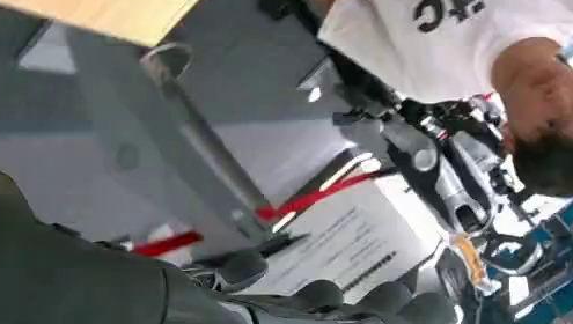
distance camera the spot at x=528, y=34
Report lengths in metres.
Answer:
0.943
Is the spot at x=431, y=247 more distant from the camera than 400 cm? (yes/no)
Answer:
yes
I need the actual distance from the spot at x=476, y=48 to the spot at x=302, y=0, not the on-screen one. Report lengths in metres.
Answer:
1.604
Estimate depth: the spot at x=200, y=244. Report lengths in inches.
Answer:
61.0
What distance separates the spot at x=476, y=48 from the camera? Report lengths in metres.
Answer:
0.994
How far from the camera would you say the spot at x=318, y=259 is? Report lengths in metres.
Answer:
7.595
